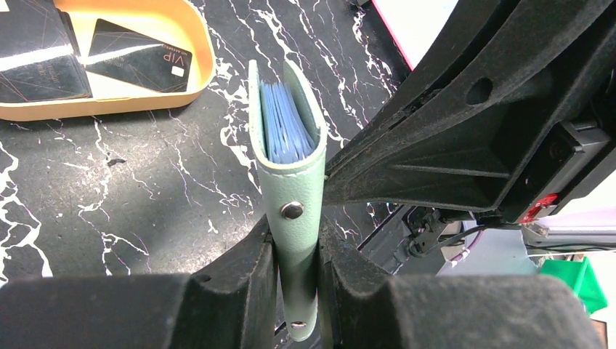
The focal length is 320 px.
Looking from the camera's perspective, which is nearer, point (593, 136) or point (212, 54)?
point (593, 136)

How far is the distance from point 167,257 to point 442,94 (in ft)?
0.89

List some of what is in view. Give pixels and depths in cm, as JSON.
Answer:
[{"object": "rounded tan tray", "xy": [109, 107], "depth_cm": 25.9}]

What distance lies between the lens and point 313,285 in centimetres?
12.1

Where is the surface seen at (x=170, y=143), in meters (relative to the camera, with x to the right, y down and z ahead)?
(-0.129, -0.033, 0.306)

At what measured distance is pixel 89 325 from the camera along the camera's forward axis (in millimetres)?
30

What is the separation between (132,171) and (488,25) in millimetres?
285

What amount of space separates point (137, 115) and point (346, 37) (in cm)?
32.4

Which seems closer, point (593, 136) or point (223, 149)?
point (593, 136)

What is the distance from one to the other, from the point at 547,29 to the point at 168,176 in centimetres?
29.3

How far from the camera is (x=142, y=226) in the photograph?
28.1 cm

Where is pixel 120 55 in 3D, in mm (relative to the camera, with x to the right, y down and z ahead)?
(-167, -112, 286)

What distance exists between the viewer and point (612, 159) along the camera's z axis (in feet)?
0.35

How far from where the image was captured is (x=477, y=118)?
0.12 meters

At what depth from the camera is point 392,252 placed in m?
0.46

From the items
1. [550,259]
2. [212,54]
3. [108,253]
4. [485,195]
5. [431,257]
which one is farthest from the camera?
[550,259]

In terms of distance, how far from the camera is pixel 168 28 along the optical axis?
0.31 m

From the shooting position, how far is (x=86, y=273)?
0.25 m
